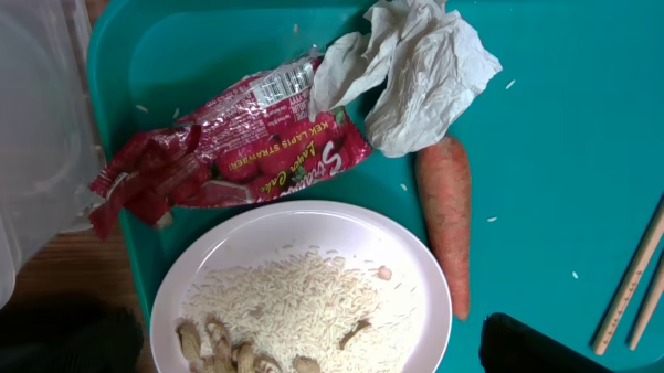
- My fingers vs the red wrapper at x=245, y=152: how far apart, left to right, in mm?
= left 33
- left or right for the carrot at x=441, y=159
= right
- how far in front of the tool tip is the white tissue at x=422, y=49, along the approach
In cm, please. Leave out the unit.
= 8.0
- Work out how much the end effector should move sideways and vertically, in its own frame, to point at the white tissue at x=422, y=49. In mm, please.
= right 44, up 64
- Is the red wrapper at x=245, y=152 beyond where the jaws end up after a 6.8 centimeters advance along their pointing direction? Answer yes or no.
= Yes.
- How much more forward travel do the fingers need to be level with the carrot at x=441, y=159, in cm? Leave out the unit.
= 10.9
